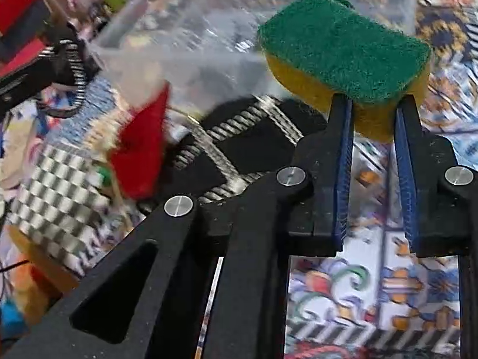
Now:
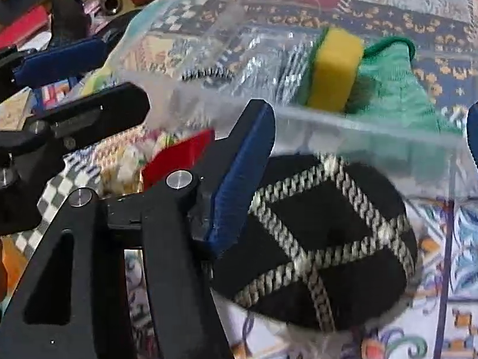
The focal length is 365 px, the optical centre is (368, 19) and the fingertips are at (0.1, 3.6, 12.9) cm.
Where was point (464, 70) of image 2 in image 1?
[403, 23]
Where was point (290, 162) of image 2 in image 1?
[233, 106]
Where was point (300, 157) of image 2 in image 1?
[241, 101]
